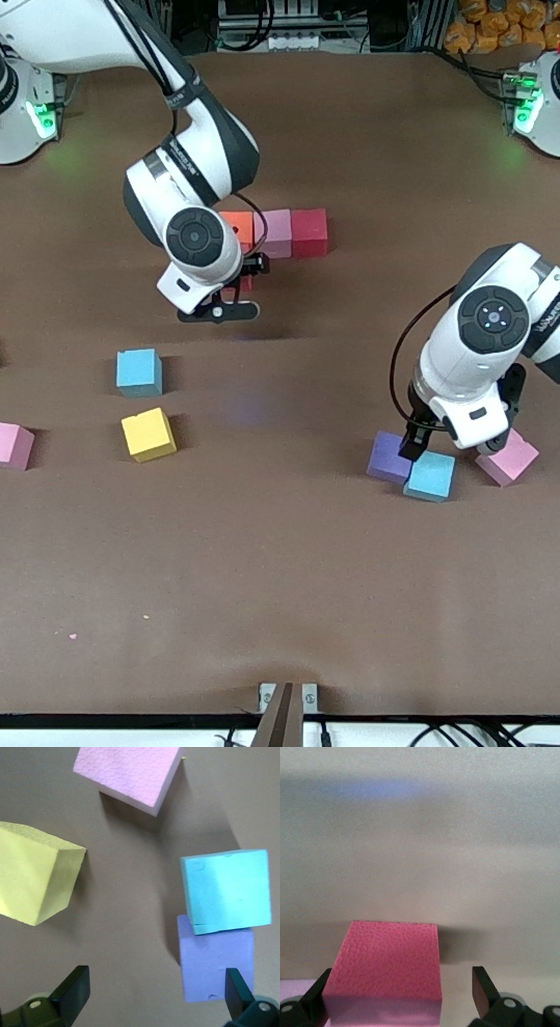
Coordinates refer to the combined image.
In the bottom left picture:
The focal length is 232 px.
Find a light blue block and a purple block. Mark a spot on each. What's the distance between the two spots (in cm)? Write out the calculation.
Light blue block: at (225, 890), depth ~ 17.3 cm
Purple block: at (215, 958), depth ~ 18.5 cm
Gap in the image plane ~ 5.5 cm
Depth gap = 18.5 - 17.3 = 1.2 cm
Straight-line distance = sqrt(gap in the image plane**2 + depth gap**2) = sqrt(5.5**2 + 1.2**2) = 5.6 cm
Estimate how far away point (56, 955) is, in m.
0.242
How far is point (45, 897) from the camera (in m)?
0.175
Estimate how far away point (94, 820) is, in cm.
21.8
